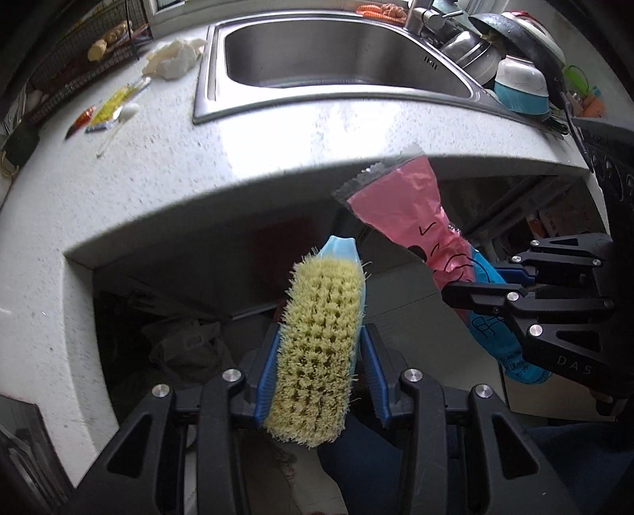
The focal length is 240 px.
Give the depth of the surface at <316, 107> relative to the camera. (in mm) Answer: 168 mm
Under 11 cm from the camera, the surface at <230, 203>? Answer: No
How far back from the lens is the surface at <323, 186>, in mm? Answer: 180 mm
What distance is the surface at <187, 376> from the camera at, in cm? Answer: 52.7 cm
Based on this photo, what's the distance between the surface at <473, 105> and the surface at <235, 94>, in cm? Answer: 27.7 cm
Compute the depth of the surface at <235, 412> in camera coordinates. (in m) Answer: 0.062 m
